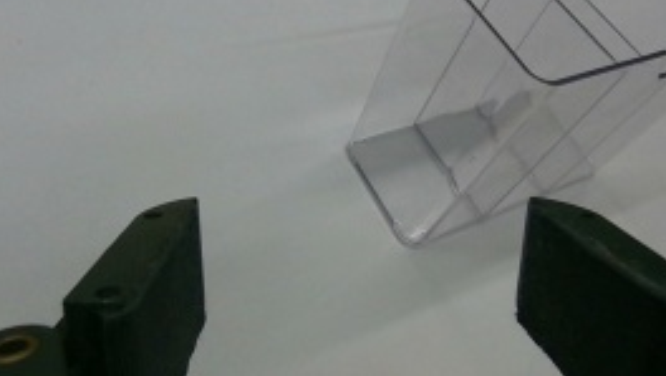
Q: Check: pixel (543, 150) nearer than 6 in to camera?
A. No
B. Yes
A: A
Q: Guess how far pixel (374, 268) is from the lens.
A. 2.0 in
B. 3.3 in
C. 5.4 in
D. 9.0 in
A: D
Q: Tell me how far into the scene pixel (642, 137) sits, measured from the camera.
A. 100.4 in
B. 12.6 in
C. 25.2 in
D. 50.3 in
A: B
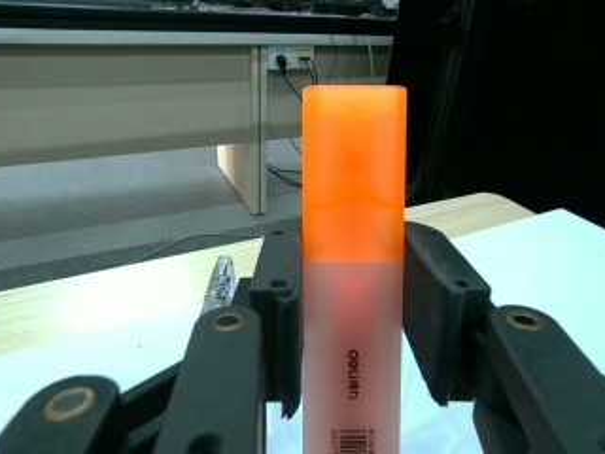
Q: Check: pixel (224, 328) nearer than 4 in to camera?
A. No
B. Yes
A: B
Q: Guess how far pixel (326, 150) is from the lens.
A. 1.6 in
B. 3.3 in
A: B
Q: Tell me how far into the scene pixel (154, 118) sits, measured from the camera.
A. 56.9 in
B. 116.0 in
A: A
